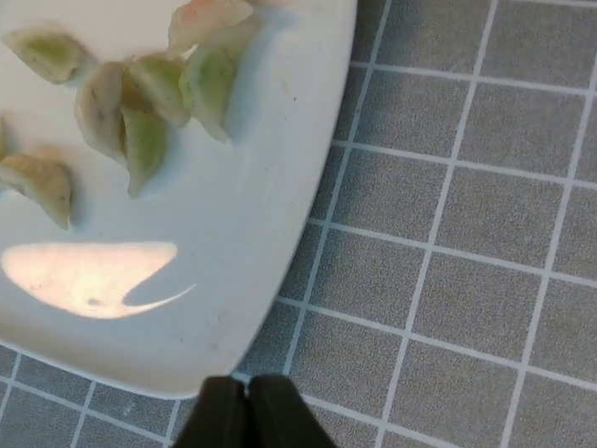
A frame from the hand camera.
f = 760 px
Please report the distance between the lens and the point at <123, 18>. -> Around 16.0 in.
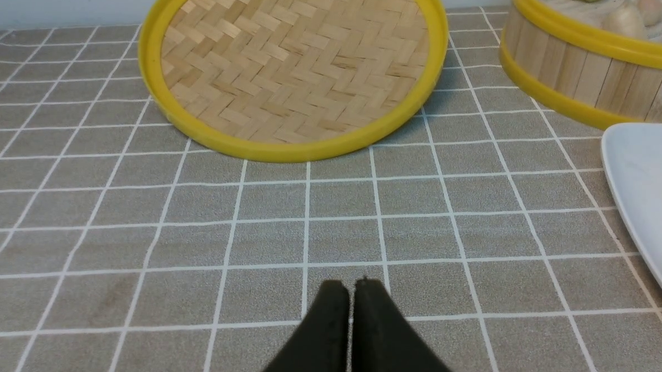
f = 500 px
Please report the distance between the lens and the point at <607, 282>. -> Around 11.1 in.
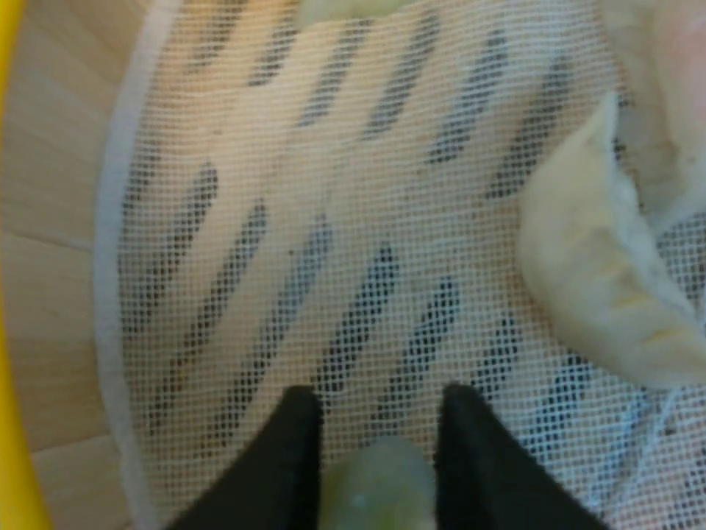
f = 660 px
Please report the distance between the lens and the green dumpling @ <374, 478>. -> Around 4.5 in.
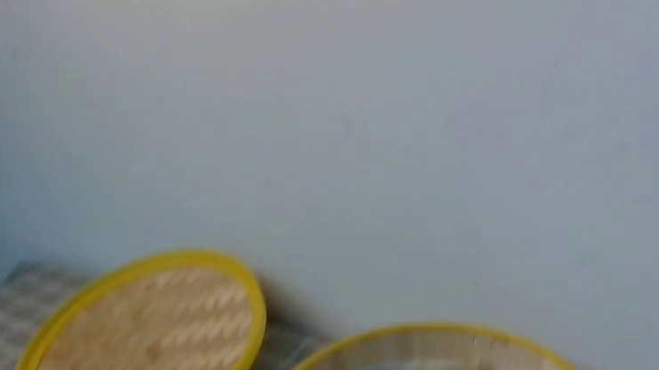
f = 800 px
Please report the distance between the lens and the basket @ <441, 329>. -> Around 28.6 in.
